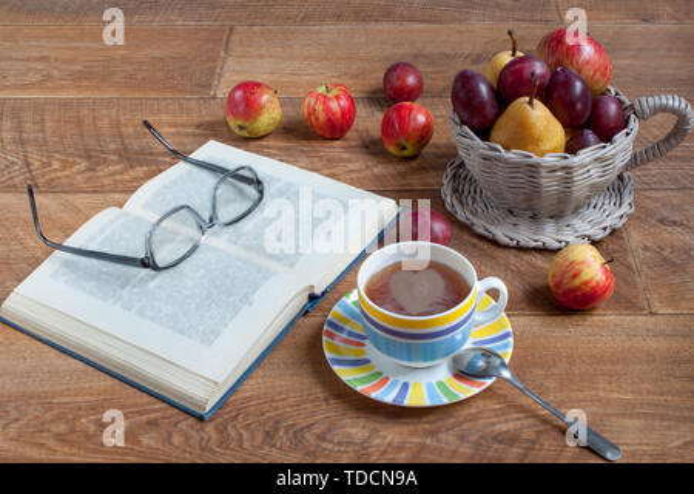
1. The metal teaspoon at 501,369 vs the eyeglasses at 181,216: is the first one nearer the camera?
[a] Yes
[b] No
a
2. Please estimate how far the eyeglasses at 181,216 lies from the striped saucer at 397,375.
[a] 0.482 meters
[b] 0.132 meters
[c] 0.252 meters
c
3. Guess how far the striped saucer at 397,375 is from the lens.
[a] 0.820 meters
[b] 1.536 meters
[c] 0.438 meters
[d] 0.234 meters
a
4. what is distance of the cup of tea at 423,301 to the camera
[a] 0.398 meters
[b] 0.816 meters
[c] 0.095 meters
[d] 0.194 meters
b
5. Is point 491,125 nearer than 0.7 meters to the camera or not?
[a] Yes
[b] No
b
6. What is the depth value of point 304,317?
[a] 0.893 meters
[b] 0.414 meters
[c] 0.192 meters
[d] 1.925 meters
a
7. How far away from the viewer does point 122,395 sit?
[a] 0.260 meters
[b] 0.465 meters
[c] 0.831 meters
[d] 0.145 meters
c
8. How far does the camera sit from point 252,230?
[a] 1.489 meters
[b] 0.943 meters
b
